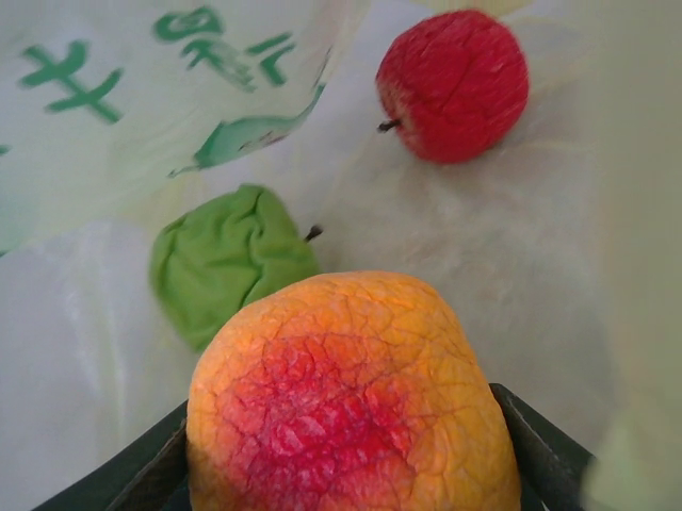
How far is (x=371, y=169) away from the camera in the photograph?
23.7 cm

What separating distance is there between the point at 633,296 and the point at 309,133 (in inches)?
8.39

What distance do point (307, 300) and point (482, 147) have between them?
0.15 metres

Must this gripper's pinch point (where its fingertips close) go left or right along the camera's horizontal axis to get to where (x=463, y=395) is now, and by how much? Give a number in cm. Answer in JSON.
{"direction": "right", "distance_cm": 1.8}

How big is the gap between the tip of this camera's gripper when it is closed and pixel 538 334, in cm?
8.7

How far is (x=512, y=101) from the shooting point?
0.18 m

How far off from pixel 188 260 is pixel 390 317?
9.9cm

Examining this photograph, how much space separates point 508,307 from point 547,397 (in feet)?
0.12

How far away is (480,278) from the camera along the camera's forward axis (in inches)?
6.75

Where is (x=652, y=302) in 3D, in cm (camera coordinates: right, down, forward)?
(10.3, 1.6, 13.9)

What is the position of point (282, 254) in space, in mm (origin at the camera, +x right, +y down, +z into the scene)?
(-23, 0, 156)

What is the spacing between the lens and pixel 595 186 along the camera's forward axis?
0.17 meters

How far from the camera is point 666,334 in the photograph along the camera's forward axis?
0.433 ft

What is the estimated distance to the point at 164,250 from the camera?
15.8 centimetres

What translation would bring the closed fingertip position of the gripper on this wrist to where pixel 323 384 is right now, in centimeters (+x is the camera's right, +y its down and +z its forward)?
(-0.6, -1.3, -2.6)

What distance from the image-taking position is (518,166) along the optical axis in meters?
0.19

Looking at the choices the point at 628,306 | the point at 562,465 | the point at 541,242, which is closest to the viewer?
the point at 562,465

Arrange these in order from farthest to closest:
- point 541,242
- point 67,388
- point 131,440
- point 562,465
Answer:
point 67,388
point 131,440
point 541,242
point 562,465

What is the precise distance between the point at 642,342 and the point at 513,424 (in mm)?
88

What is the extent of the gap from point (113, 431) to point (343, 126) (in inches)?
8.70

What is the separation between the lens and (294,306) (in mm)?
79

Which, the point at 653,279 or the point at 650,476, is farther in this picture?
the point at 653,279

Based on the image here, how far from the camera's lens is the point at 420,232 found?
198 mm

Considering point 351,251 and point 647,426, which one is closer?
point 647,426

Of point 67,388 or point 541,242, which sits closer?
point 541,242

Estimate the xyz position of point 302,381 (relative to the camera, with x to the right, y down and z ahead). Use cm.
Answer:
(-0.7, 2.1, 6.9)

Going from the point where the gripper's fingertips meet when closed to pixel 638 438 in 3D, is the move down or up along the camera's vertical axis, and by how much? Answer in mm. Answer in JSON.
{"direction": "down", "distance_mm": 19}
